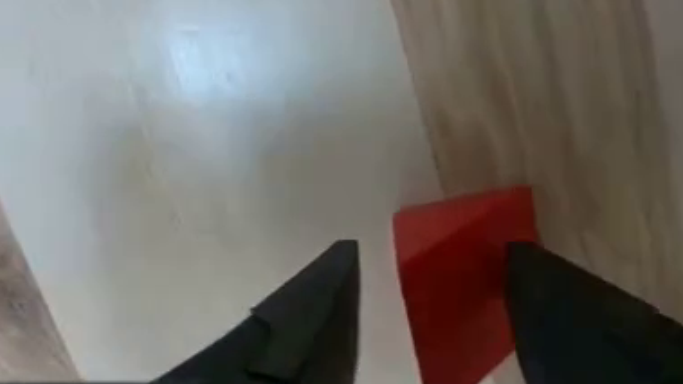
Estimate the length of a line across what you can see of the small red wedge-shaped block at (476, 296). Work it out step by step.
True size ≈ 3.3 cm
Endpoints: (458, 197), (490, 371)
Apparent size = √((490 - 458)² + (371 - 197)²) = 177 px
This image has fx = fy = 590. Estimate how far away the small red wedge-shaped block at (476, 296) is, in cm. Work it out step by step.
Distance = focal length · true size / apparent size = 590 · 3.3 / 177 = 11.0 cm
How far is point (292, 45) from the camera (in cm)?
11.1
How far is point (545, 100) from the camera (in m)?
0.114
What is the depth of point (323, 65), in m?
0.112
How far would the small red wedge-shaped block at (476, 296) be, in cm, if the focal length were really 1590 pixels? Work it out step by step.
Distance = focal length · true size / apparent size = 1590 · 3.3 / 177 = 29.6 cm
